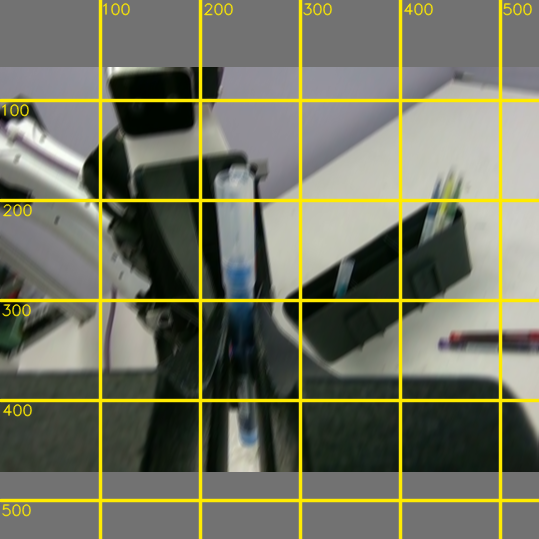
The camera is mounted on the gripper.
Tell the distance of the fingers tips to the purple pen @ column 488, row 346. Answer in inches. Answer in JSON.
{"result_in": 14.6}
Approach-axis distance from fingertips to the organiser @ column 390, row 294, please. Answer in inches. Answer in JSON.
{"result_in": 6.4}
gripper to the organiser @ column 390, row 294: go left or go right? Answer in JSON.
{"result": "right"}
